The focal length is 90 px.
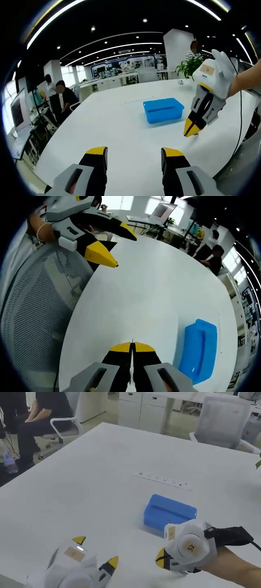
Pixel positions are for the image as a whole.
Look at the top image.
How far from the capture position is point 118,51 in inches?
172.86

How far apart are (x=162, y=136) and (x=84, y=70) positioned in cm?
636.0

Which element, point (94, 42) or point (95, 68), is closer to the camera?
point (94, 42)

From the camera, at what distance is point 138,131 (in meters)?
0.319

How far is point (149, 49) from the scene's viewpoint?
433.4 cm

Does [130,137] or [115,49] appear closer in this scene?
[130,137]

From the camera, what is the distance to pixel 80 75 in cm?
466.5

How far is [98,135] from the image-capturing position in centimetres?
32.3

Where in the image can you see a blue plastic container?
(163, 109)

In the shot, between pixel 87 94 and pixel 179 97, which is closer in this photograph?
pixel 179 97

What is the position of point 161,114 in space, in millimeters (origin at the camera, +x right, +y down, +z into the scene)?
(104, 33, 335)

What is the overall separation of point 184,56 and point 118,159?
313.3 centimetres

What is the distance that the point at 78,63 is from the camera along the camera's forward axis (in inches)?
176.71

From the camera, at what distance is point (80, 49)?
281.7 cm

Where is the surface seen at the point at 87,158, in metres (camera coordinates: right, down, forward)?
(-0.052, 0.056, 0.068)

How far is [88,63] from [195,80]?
20.668 ft

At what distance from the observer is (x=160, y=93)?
657 mm

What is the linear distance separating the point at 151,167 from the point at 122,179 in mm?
83
